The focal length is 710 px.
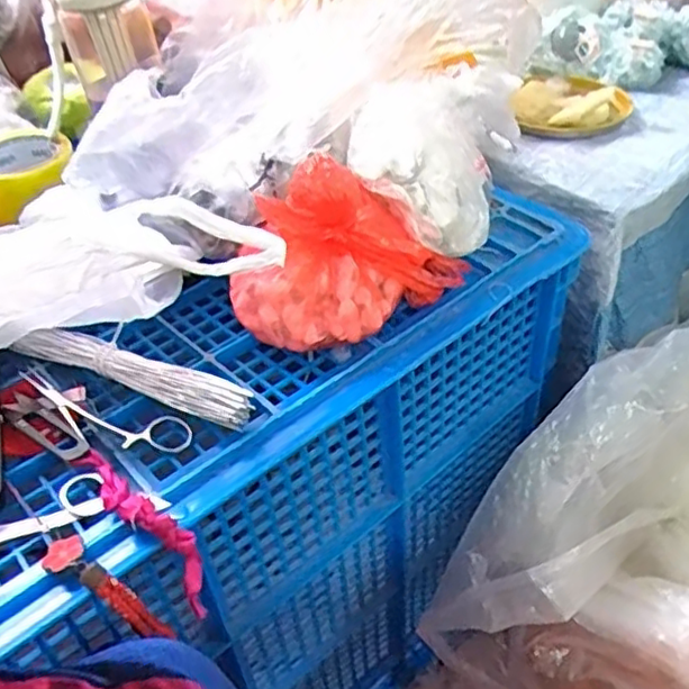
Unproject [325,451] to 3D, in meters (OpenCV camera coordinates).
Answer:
(-0.014, 0.076, 0.507)

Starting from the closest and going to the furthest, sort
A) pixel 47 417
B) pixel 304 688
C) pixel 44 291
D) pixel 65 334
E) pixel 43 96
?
1. pixel 44 291
2. pixel 47 417
3. pixel 65 334
4. pixel 304 688
5. pixel 43 96

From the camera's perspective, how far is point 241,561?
49.6 centimetres

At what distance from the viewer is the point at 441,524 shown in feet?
2.30

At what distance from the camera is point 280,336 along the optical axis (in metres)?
0.49

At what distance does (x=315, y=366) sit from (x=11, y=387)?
0.22m

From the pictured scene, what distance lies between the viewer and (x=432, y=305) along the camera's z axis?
53.6 centimetres

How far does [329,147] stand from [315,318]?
184mm

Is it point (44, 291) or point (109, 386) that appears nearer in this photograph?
point (44, 291)

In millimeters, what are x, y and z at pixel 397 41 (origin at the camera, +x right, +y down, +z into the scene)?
(39, -221, 518)

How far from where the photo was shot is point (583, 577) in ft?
1.81

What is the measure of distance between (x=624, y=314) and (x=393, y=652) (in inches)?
16.86

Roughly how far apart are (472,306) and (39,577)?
1.133 ft

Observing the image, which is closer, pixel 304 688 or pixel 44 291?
pixel 44 291

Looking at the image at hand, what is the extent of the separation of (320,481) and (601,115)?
473 mm

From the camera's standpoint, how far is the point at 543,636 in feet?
1.85

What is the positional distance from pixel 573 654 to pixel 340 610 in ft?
0.66

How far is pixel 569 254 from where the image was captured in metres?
0.58

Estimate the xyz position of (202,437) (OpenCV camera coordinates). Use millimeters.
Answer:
(-93, 61, 468)

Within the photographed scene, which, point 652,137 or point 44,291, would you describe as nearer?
point 44,291

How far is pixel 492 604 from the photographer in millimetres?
557

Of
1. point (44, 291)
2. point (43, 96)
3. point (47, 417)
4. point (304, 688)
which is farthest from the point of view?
point (43, 96)

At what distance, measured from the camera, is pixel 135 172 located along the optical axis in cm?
50.2
